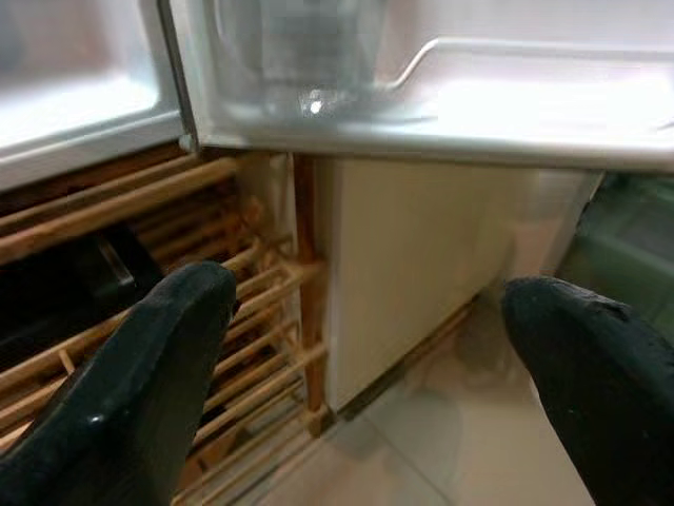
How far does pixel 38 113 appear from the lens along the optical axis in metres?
0.34

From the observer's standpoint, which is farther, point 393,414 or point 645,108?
point 393,414

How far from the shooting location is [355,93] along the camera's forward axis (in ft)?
0.90

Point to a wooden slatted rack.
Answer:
(243, 265)

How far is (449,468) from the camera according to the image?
803 mm

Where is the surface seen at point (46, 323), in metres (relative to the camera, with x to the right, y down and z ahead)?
(-0.260, 0.067, 0.381)

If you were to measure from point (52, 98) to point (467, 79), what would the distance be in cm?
33.0

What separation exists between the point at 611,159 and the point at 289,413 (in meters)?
0.68

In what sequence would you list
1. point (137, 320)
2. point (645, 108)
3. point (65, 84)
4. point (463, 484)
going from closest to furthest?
point (137, 320) → point (645, 108) → point (65, 84) → point (463, 484)

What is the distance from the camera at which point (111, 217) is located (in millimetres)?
345

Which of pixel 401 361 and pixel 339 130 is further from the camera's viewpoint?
pixel 401 361

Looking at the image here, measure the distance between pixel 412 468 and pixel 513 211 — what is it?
530 millimetres

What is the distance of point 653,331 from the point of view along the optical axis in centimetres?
7.0

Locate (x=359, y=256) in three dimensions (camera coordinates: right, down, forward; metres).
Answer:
(0.030, 0.011, 0.569)

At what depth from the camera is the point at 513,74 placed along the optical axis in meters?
0.27

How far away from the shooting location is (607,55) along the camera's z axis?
262 mm

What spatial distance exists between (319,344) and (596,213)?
71.6 centimetres

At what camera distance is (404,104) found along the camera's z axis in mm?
273
